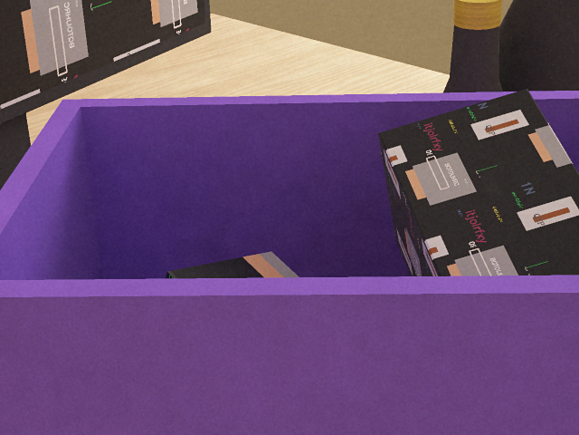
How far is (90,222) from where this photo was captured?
54.1 cm

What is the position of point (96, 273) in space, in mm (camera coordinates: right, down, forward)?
(-104, 30, 552)

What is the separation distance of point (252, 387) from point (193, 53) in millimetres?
1020

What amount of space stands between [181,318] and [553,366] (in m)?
0.13

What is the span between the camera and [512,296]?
34.5 cm

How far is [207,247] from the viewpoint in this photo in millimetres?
555

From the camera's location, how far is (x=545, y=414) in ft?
1.20

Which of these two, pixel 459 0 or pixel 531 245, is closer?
pixel 531 245

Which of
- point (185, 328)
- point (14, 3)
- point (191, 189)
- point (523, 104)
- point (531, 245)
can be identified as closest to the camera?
point (185, 328)

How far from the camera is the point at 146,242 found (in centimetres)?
55.5

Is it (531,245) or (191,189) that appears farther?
(191,189)

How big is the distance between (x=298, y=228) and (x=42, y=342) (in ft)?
0.70

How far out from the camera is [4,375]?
367mm

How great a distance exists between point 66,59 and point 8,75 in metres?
0.06

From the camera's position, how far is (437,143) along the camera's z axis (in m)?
0.44

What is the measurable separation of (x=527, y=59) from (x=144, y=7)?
36.5cm

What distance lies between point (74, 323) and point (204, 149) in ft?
0.62

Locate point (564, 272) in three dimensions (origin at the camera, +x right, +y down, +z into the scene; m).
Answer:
(0.102, 0.020, 0.383)

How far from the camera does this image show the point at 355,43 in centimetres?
424.7

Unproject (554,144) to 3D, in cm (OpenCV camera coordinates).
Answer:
(10.9, -3.0, 42.6)

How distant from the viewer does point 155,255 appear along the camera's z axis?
0.56m

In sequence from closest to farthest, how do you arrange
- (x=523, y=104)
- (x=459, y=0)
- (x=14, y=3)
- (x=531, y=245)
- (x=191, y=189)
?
(x=531, y=245), (x=523, y=104), (x=191, y=189), (x=459, y=0), (x=14, y=3)

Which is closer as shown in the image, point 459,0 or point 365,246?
point 365,246
